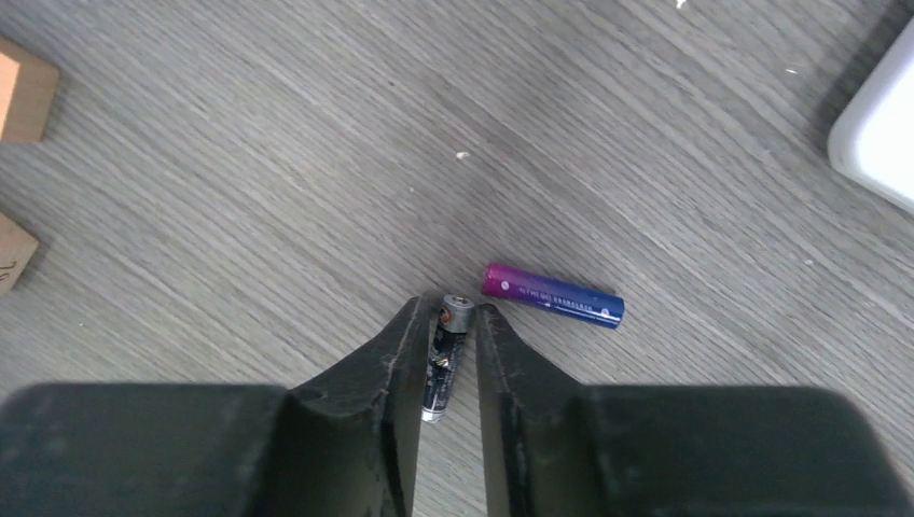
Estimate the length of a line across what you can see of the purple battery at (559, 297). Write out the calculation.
True size: about 4.3 cm
Edge pixels: (484, 277), (623, 314)
Size in pixels = sqrt((623 - 484)^2 + (314 - 277)^2) = 144 px
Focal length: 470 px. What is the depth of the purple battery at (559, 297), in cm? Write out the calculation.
Depth = focal length * true size / size in pixels = 470 * 4.3 / 144 = 14.0 cm
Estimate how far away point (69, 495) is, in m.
0.029
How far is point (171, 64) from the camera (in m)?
0.141
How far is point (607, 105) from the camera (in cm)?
13.4
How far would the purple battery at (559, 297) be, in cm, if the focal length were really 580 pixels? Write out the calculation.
Depth = focal length * true size / size in pixels = 580 * 4.3 / 144 = 17.3 cm
